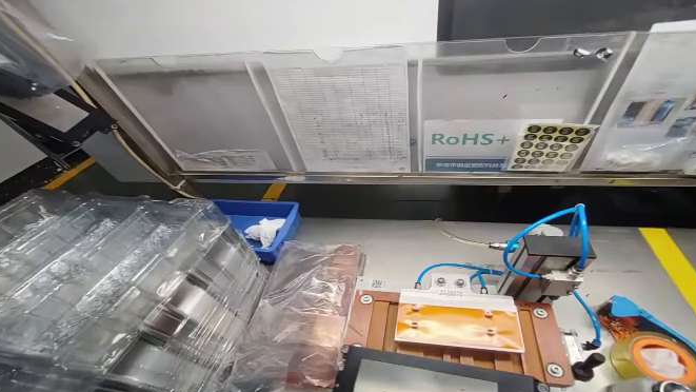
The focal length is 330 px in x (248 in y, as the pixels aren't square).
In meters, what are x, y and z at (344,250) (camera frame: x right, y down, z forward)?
(-0.003, 0.150, 0.696)

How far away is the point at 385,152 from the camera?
60.3 centimetres

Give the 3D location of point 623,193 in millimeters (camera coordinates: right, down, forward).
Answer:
(1379, -18, 1545)

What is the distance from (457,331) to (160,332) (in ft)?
1.23

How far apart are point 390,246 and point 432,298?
237 millimetres

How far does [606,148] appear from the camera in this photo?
0.50m

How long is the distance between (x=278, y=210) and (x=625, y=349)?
0.71 meters

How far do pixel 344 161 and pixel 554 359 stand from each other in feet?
1.71

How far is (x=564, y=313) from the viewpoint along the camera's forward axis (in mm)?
511

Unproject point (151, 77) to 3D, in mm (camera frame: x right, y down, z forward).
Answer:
(-314, -254, 565)

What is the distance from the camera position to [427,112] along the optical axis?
524 millimetres

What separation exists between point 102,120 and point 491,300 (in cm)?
73.8

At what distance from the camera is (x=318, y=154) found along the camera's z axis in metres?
0.64

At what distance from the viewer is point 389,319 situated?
1.666 ft

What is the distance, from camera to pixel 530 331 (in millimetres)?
455

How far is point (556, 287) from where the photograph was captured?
0.45 meters

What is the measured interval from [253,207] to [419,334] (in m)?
0.53

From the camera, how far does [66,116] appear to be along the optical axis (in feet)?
1.72
